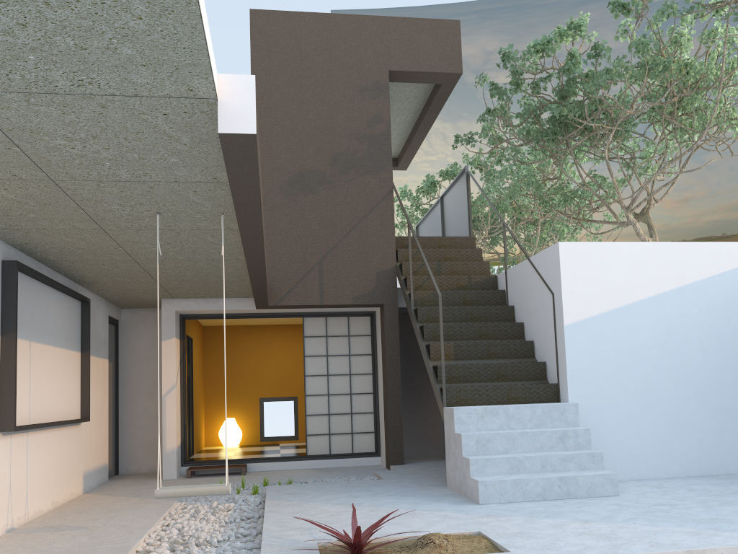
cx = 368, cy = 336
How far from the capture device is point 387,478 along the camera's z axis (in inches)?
259

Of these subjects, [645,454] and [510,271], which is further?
[510,271]

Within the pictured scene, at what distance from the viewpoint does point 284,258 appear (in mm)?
7768

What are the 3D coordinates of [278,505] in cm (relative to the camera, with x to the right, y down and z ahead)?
(-74, 137, 520)

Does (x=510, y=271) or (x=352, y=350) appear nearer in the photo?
(x=510, y=271)

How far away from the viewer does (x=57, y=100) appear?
261 centimetres

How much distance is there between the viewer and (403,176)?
67.8ft

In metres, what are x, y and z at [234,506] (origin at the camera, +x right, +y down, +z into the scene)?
(-1.20, 1.51, 5.67)

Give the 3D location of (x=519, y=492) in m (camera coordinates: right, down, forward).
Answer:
(1.18, 1.21, 4.96)

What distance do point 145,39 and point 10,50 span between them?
0.49 meters

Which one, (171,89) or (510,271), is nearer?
(171,89)

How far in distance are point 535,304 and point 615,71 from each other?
3302 millimetres

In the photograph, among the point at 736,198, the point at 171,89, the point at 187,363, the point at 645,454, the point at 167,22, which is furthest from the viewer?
the point at 736,198

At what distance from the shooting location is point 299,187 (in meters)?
7.87

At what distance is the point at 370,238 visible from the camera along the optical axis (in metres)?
7.95

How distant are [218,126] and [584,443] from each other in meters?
4.08

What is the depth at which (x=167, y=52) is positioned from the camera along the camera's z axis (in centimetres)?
228

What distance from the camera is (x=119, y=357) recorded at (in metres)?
8.46

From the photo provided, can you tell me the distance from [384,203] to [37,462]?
4.84 m

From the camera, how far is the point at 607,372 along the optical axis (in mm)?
5964

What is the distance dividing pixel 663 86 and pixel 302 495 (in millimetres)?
6574

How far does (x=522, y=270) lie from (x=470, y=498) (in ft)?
9.27

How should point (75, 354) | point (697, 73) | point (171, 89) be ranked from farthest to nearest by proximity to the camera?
point (697, 73) → point (75, 354) → point (171, 89)
